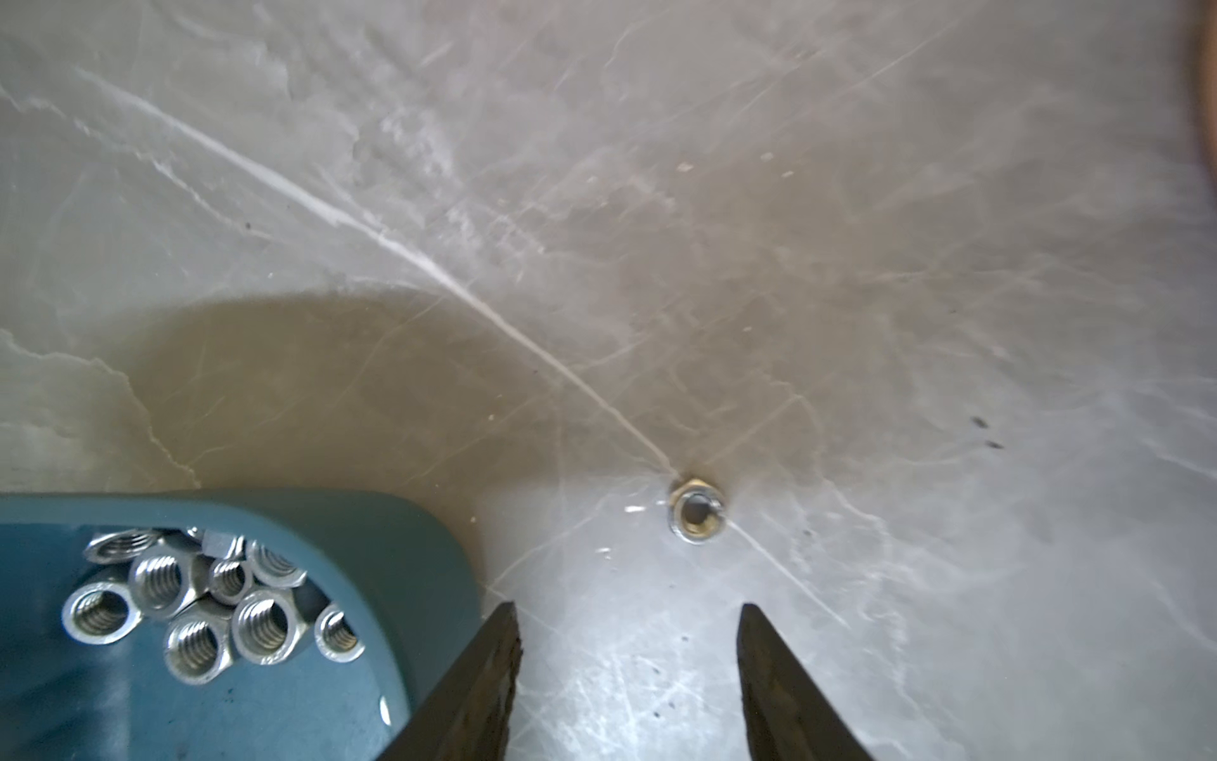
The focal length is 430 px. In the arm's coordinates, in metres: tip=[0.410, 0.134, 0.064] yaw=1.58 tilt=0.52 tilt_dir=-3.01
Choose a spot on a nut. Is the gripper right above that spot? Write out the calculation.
Nut: at (167, 577)
Where the gripper would land: (630, 542)
Gap right in the image ≈ -0.167 m
Gap up in the image ≈ -0.012 m
Image right, in the arm's axes = (cos(yaw), sin(yaw)) = (cos(1.58), sin(1.58)) = (-0.009, 1.000)
Image up, in the arm's axes = (-sin(yaw), cos(yaw)) = (-1.000, -0.009)
Move = gap right × image right + gap up × image up = -0.167 × (-0.009, 1.000) + (-0.012) × (-1.000, -0.009) = (0.014, -0.167) m
Goal = tip + move = (0.410, 0.134) + (0.014, -0.167) = (0.424, -0.033) m
Distance to move = √(0.014² + (-0.167)²) = 0.168 m
Lined up (within 0.02 m)? 0.168 ≥ 0.02, so no
